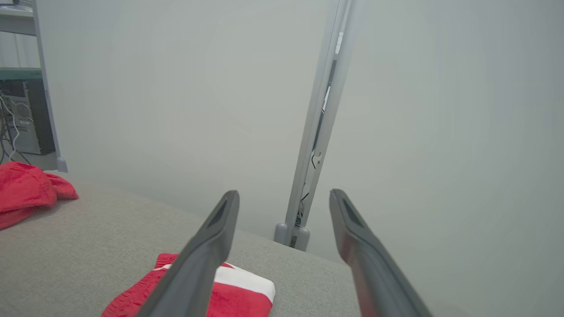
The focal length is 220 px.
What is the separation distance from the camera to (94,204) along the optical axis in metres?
0.43

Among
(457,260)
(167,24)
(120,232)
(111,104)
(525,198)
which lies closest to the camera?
(120,232)

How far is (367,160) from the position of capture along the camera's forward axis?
59.5 centimetres

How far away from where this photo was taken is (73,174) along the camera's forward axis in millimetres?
869

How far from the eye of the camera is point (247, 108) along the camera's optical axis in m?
0.64

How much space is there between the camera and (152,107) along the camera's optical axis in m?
0.72

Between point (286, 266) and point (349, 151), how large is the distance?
357mm

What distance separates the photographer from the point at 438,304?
0.35 metres

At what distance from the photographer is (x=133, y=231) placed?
37.3cm

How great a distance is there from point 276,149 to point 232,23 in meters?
0.34

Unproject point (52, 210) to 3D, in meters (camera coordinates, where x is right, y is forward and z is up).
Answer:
(-0.417, 0.384, -0.095)

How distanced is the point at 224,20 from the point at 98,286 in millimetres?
632

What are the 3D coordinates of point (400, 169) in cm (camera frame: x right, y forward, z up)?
(30.4, 57.5, -2.9)

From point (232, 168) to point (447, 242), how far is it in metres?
0.64

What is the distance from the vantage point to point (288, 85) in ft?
1.98

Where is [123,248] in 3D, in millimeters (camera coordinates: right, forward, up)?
(-245, 329, -139)

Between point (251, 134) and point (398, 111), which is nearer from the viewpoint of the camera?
point (398, 111)

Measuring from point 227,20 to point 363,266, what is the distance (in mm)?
689

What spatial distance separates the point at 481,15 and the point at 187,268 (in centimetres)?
68.3

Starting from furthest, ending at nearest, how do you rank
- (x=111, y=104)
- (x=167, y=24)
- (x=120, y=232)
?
1. (x=111, y=104)
2. (x=167, y=24)
3. (x=120, y=232)

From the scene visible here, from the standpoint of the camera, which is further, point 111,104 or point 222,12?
point 111,104

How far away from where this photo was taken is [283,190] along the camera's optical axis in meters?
0.67

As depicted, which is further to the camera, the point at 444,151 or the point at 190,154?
the point at 190,154
